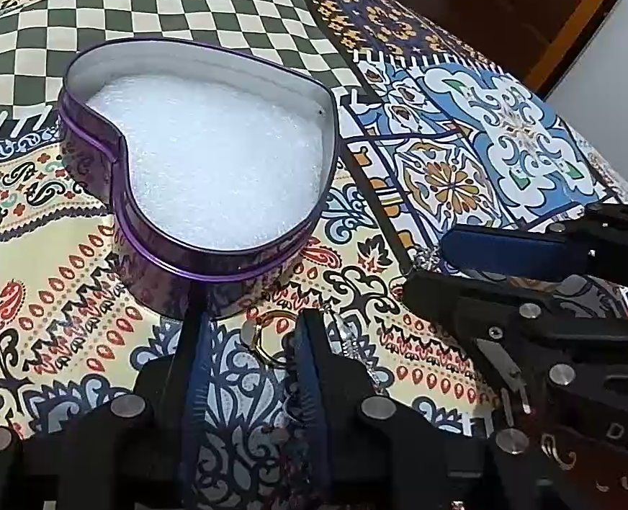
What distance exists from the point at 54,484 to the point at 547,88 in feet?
4.371

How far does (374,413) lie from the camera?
0.264 feet

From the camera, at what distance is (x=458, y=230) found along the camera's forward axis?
0.172 m

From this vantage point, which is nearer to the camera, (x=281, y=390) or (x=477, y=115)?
(x=281, y=390)

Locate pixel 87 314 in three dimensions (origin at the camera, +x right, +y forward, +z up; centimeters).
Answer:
(-6.3, 11.3, -1.8)

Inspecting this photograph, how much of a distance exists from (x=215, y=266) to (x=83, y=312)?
42mm

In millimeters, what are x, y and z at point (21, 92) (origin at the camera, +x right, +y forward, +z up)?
(-120, 146, 66)

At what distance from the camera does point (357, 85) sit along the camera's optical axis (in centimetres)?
22.8

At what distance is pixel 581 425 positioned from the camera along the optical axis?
9.0 cm

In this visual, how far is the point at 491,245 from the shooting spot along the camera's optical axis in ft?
0.540

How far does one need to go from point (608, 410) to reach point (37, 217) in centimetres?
17.5

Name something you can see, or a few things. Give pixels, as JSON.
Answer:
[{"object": "ring", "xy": [265, 332]}]

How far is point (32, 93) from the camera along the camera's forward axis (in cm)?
14.9

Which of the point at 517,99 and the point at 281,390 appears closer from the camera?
the point at 281,390

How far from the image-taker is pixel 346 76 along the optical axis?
22.8cm

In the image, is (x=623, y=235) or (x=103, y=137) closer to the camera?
(x=103, y=137)

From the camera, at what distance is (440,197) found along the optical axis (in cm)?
20.0

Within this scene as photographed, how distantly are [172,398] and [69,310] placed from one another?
0.171 feet
